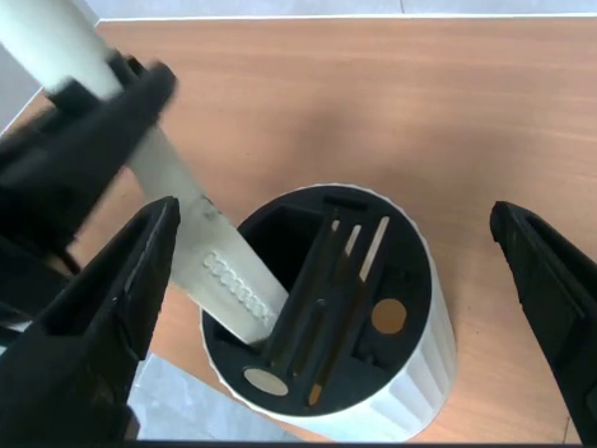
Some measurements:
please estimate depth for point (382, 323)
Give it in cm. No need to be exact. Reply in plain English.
The range from the camera to point (382, 323) is 23 centimeters.
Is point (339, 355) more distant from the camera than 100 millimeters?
Yep.
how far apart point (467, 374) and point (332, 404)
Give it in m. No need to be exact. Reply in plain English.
Point (467, 374) and point (332, 404) are 0.22 meters apart.
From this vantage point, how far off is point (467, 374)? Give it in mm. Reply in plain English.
The range from the camera to point (467, 374) is 382 millimeters.
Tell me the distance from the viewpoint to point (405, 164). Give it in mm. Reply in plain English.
The distance between the lens and point (405, 164) is 527 millimeters.
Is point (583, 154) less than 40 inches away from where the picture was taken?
Yep.
